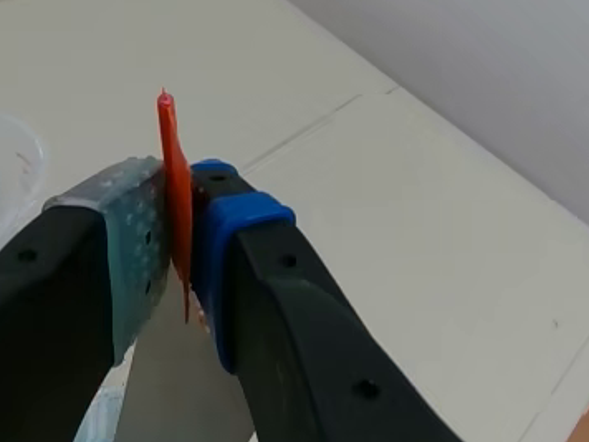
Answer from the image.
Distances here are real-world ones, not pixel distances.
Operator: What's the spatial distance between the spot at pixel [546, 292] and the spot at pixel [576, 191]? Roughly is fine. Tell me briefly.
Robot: Approximately 10 inches.
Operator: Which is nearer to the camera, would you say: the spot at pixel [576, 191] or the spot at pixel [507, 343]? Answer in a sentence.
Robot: I'd say the spot at pixel [507, 343].
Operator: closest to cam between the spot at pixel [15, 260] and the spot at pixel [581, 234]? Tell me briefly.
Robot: The spot at pixel [15, 260].
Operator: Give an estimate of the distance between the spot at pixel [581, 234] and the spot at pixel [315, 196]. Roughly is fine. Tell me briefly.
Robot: ~9 inches
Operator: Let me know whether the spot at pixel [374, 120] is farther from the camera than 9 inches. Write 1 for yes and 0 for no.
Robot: 1
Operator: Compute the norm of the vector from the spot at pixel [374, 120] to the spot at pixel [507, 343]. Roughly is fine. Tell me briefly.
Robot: 8 inches
